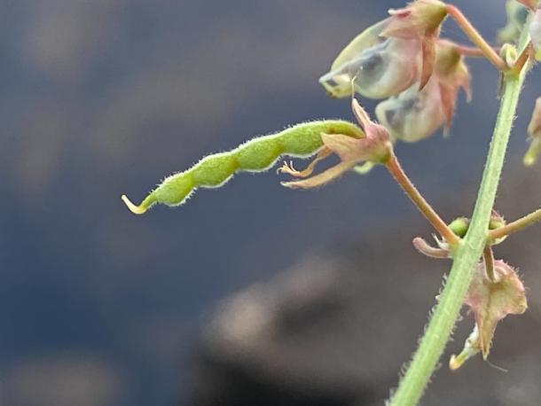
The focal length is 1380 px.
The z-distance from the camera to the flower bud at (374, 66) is 10.7 cm.
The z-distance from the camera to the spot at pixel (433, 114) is 11.2 cm.
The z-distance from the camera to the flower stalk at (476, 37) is 10.3 cm.
